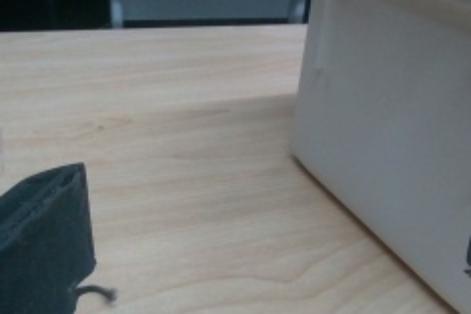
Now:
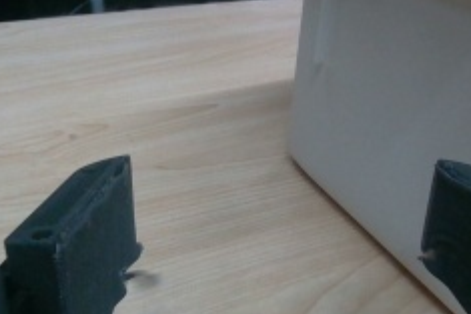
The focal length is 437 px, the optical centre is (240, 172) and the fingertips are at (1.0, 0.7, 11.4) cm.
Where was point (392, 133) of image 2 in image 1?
[379, 127]
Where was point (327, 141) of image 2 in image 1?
[324, 137]
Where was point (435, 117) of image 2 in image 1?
[413, 112]
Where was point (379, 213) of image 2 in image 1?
[367, 198]
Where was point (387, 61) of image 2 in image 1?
[375, 65]
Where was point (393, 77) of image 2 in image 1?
[380, 78]
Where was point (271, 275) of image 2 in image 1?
[270, 245]
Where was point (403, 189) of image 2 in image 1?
[387, 175]
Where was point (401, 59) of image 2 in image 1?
[386, 63]
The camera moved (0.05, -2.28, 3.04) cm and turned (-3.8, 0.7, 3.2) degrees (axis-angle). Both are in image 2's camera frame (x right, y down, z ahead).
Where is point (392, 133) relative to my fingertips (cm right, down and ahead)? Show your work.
Same point in image 1: (379, 127)
Lens distortion: small
Corrected for the turn = (379, 127) rotated by (3.8, -0.7, -3.2) degrees = (371, 90)
Parallax in y = 90 - 133 = -43 px
Pixels from centre = 90 - 172 = -82 px
Depth = (focal length · move down - pixels from centre · move ahead) / parallax = (437 · (-2.28) - (-82) · 3.04) / (-43) = (-996.36 - (-249.28)) / (-43) = -747.08 / (-43) = 17.4 cm
Right of the camera = (x - centre x) · depth / focal length = (392 - 240) · 17.4 / 437 = 6.1 cm
Down from the camera = (y - centre y) · depth / focal length = (133 - 172) · 17.4 / 437 = -1.6 cm
From the fingertips = (right, down, depth) - fingertips = (6.1, -1.6, 17.4) - (1.0, 0.7, 11.4) = (5.1, -2.3, 6.0) cm
Would the fingertips close on that exact spot? no
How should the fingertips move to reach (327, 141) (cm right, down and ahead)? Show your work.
Same point in image 1: (324, 137)
Lens distortion: small
Corrected for the turn = (324, 137) rotated by (3.8, -0.7, -3.2) degrees = (316, 103)
Parallax in y = 103 - 141 = -38 px
Pixels from centre = 103 - 172 = -69 px
Depth = (focal length · move down - pixels from centre · move ahead) / parallax = (437 · (-2.28) - (-69) · 3.04) / (-38) = (-996.36 - (-209.76)) / (-38) = -786.6 / (-38) = 20.7 cm
Right of the camera = (x - centre x) · depth / focal length = (327 - 240) · 20.7 / 437 = 4.1 cm
Down from the camera = (y - centre y) · depth / focal length = (141 - 172) · 20.7 / 437 = -1.5 cm
From the fingertips = (right, down, depth) - fingertips = (4.1, -1.5, 20.7) - (1.0, 0.7, 11.4) = (3.1, -2.2, 9.3) cm
Would the fingertips close on that exact spot? no
